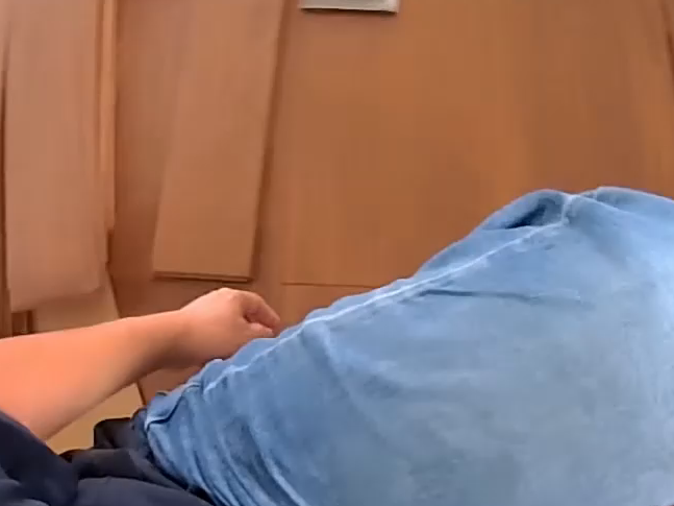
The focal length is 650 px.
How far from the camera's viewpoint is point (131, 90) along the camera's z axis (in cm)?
82.1

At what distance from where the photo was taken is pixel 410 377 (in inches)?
10.94

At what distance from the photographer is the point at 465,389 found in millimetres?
261

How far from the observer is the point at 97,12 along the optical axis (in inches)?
32.85

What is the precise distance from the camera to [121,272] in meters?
0.786

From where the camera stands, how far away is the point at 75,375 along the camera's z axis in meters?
0.450

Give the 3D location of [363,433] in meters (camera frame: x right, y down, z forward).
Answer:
(0.013, 0.083, 0.293)

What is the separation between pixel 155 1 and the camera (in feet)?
2.806

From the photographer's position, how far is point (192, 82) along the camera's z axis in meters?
0.809

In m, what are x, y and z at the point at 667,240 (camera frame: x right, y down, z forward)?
(0.133, -0.008, 0.237)

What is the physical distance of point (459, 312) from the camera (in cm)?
28.0
